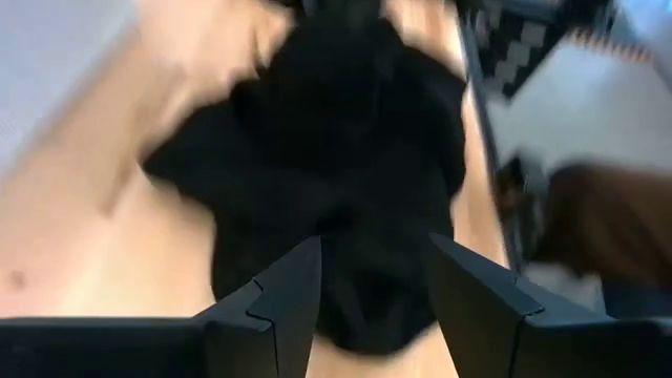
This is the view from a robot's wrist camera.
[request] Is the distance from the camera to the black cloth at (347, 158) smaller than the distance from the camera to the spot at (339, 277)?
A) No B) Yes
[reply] A
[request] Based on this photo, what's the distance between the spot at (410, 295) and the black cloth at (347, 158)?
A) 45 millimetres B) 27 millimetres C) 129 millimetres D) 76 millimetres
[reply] C
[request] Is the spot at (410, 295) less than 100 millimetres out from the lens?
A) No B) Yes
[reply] A
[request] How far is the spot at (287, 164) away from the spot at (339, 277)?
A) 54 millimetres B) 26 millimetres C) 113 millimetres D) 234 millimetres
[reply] C
